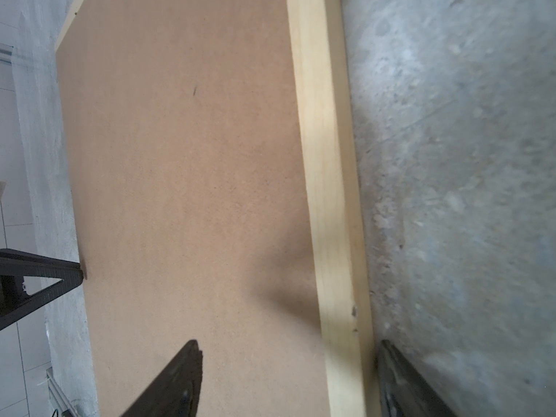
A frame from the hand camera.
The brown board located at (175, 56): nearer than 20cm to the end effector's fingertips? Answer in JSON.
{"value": true}
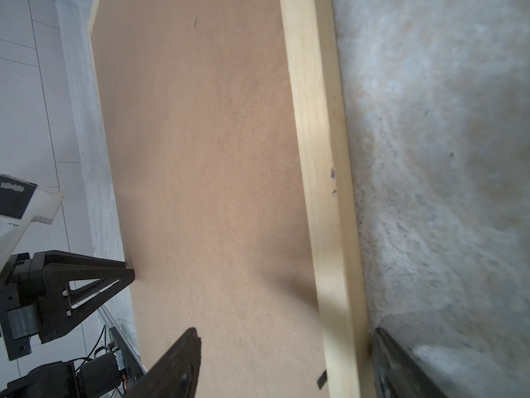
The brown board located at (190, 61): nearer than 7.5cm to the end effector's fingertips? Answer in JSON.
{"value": false}
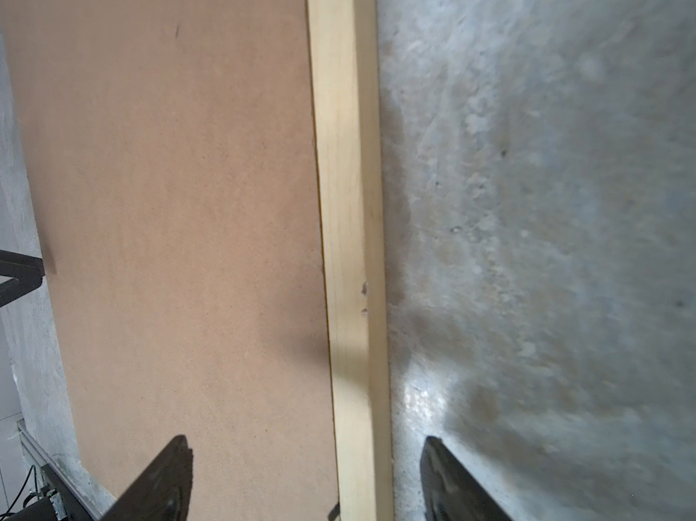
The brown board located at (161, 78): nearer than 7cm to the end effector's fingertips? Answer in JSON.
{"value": false}
